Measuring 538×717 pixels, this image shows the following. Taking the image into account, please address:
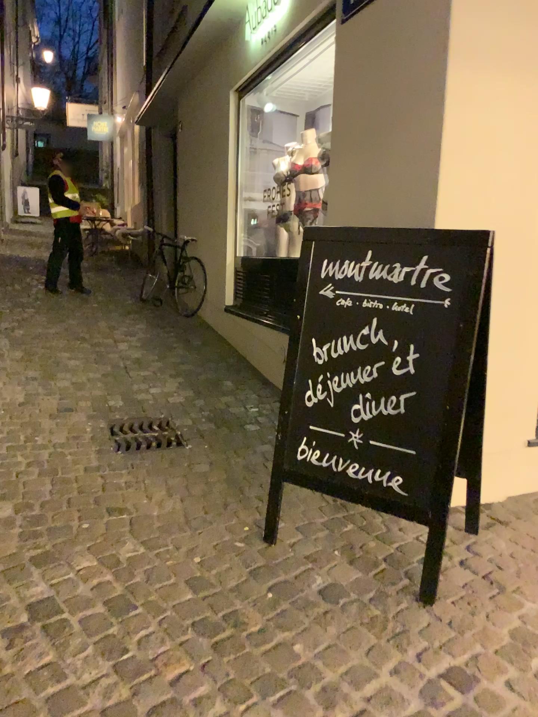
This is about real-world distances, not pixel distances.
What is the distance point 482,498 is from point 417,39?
2.04 metres

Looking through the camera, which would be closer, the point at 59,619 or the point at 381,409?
the point at 59,619

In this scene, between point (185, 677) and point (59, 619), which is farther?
point (59, 619)

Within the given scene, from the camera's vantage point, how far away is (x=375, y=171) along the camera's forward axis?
2896 millimetres

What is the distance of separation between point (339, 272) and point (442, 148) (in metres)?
0.73

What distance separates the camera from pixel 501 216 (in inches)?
101

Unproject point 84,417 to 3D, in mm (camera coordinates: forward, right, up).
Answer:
(3504, -1084, -393)

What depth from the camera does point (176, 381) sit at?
4.29m

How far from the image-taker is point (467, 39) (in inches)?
93.5

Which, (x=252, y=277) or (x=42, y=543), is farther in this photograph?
(x=252, y=277)

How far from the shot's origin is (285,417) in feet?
7.43

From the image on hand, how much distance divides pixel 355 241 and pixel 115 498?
1500 millimetres

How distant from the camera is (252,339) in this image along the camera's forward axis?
15.0 ft

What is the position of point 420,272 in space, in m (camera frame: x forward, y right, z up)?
(2.03, 0.52, 0.27)

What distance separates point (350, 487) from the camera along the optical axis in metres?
2.13

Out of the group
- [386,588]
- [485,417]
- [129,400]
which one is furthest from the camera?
[129,400]

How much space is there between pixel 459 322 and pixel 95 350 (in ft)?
11.7

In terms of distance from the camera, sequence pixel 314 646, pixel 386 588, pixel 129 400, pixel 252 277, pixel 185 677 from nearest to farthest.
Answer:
pixel 185 677
pixel 314 646
pixel 386 588
pixel 129 400
pixel 252 277

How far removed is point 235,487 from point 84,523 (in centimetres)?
70

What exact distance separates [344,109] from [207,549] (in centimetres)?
228

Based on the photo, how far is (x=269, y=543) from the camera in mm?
2307

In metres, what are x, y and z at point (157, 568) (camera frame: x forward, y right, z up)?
(2.11, -0.39, -0.77)

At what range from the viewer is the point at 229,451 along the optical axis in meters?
3.15
